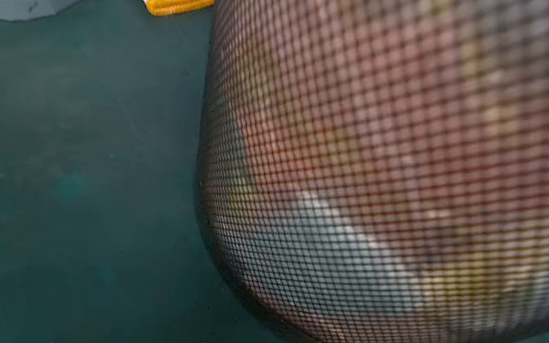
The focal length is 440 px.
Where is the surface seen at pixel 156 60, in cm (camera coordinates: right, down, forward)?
(-8.6, -7.4, 31.0)

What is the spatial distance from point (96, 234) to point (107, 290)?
3.1cm

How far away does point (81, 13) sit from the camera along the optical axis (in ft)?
1.041

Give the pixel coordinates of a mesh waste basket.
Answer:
[518, 99]

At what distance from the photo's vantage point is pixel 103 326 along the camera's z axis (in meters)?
0.194

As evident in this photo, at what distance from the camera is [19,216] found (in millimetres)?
212

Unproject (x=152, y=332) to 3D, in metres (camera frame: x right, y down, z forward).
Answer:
(-0.059, 0.072, 0.200)

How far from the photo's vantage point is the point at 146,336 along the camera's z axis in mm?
198

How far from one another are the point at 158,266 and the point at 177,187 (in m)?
0.050

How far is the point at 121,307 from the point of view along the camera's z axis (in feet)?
0.663

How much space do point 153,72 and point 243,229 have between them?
162 mm

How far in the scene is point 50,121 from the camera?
253 mm

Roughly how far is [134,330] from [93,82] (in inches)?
6.36

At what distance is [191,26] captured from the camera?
0.343 meters

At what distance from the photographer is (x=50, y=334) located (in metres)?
0.184
